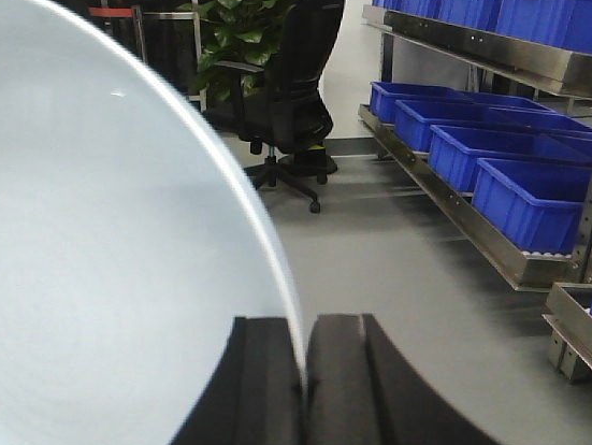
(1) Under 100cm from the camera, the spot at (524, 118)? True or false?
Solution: false
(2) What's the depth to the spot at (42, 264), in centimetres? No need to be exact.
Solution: 15
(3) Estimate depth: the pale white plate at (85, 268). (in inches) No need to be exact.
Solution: 6
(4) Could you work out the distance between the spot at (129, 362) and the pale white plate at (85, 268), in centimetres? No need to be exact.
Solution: 3
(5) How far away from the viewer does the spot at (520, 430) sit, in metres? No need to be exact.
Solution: 1.44
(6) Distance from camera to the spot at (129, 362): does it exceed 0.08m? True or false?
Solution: true
